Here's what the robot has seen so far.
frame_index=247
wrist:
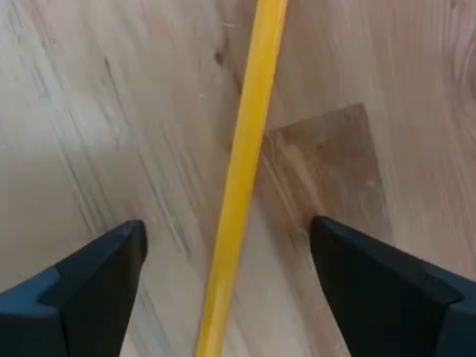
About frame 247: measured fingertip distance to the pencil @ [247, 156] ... 1.1 in
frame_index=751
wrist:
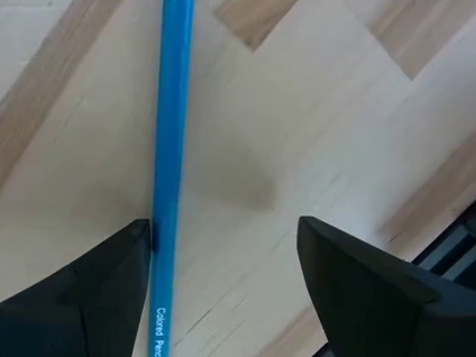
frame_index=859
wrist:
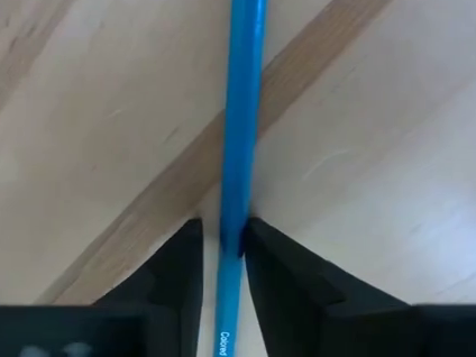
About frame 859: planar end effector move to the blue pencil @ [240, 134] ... right 0.1 in and up 1.4 in
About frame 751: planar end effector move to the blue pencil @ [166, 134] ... left 0.6 in and up 1.2 in
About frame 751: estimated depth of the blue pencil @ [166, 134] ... 3.9 in
